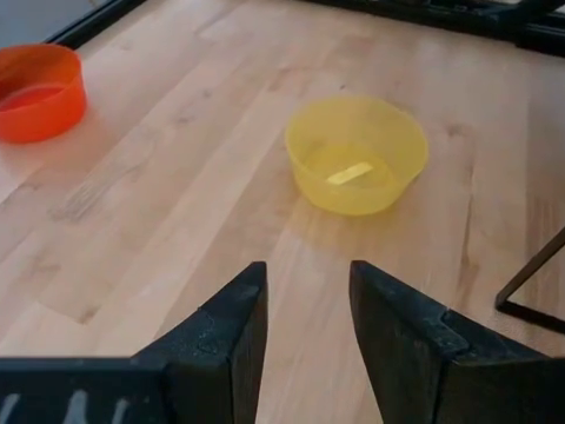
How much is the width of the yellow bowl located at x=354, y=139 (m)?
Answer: It measures about 0.115 metres.
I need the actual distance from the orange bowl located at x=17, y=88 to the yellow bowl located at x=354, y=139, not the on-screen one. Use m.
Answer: About 0.365 metres apart.
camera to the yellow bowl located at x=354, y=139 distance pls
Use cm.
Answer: It's 36.7 centimetres away.
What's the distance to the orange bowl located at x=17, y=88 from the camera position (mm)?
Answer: Looks like 410 millimetres.
